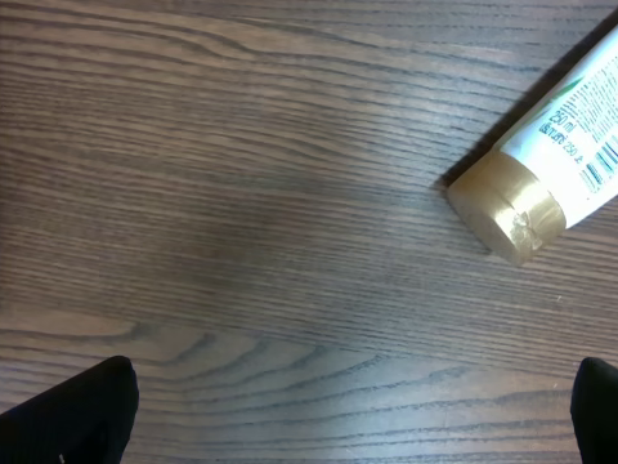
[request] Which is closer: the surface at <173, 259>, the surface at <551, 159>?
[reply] the surface at <551, 159>
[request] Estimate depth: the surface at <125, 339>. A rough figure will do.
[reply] about 25 centimetres
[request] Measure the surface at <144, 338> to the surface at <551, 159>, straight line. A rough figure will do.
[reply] about 23 centimetres
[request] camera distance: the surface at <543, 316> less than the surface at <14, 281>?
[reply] yes
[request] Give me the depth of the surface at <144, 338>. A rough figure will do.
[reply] about 24 centimetres
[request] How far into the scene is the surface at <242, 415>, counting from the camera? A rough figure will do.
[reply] about 24 centimetres
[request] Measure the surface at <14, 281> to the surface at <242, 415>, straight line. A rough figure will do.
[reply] about 15 centimetres
